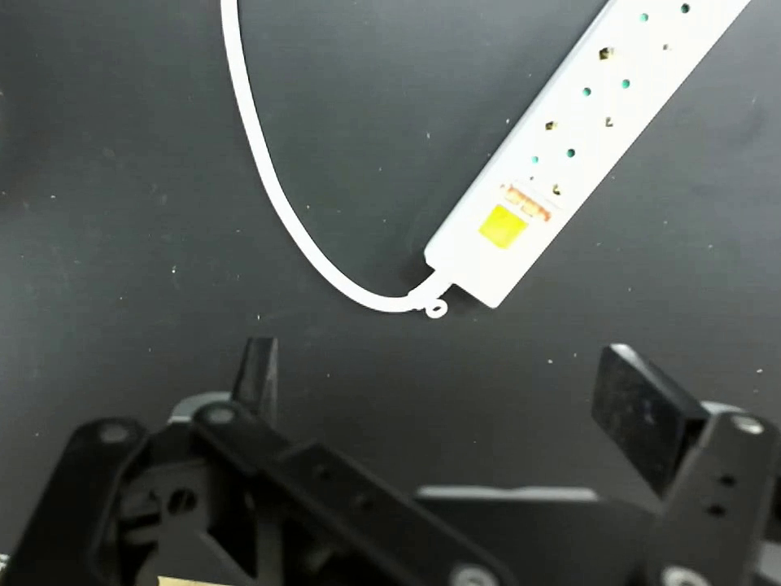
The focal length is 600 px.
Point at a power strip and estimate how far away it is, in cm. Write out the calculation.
Pixel: (643, 45)
Edge pixels: (539, 94), (618, 159)
Apparent span = √((618 - 539)² + (159 - 94)²) = 102 px
Actual span ≈ 5.5 cm
Distance from the camera = focal length × actual span / apparent span = 600 × 5.5 / 102 = 32.4 cm
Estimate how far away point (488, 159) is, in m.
0.351
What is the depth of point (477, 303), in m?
0.376
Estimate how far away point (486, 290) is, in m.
0.334
